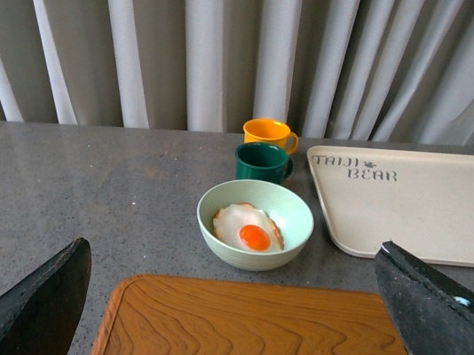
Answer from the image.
The alignment correction needed for the wooden board seen at (252, 332) in the gripper's own frame is 40 mm right and 210 mm down.
In the gripper's forward direction, the gap from the tips to the wooden board seen at (252, 332) measures 127 mm.
